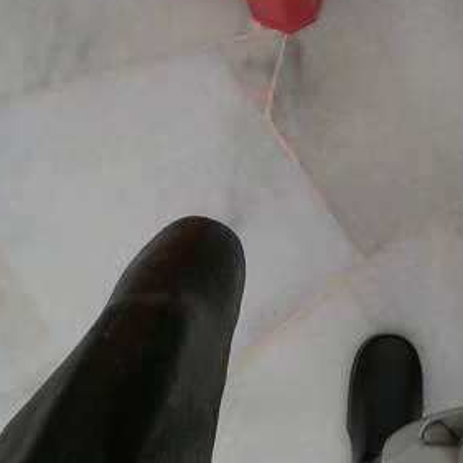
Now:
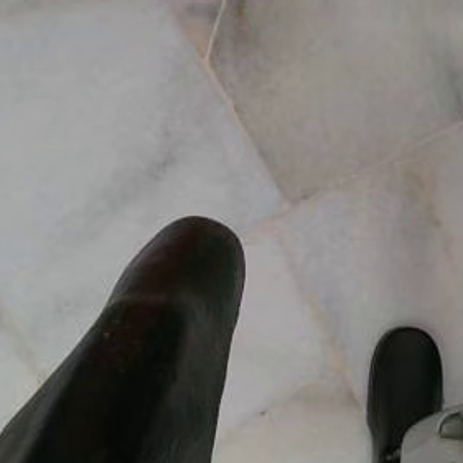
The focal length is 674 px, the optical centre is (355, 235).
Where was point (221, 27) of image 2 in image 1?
[280, 80]
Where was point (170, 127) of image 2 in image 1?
[236, 186]
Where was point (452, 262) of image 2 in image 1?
out of view
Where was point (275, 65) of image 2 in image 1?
[337, 116]
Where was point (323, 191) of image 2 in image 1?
[395, 241]
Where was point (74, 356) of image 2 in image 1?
on the gripper
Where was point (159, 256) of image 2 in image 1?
on the gripper
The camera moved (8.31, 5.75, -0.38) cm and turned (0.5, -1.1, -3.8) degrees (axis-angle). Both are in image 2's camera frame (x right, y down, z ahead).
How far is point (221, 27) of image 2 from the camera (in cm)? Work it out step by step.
In image 1: (280, 80)
Lens distortion: small
Corrected for the turn = (280, 80) rotated by (-0.5, 1.1, 3.8) degrees = (303, 82)
Parallax in x = 303 - 221 = 82 px
Pixels from centre = 303 - 355 = -52 px
Depth = (focal length * move right - pixels from centre * move ahead) / parallax = (674 * 8.31 - (-52) * (-0.38)) / 82 = (5600.94 - 19.76) / 82 = 5581.18 / 82 = 68.1 cm
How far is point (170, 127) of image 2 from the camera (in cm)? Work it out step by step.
In image 1: (236, 186)
Lens distortion: small
Corrected for the turn = (236, 186) rotated by (-0.5, 1.1, 3.8) degrees = (253, 185)
Parallax in x = 253 - 170 = 83 px
Pixels from centre = 253 - 355 = -102 px
Depth = (focal length * move right - pixels from centre * move ahead) / parallax = (674 * 8.31 - (-102) * (-0.38)) / 83 = (5600.94 - 38.76) / 83 = 5562.18 / 83 = 67.0 cm
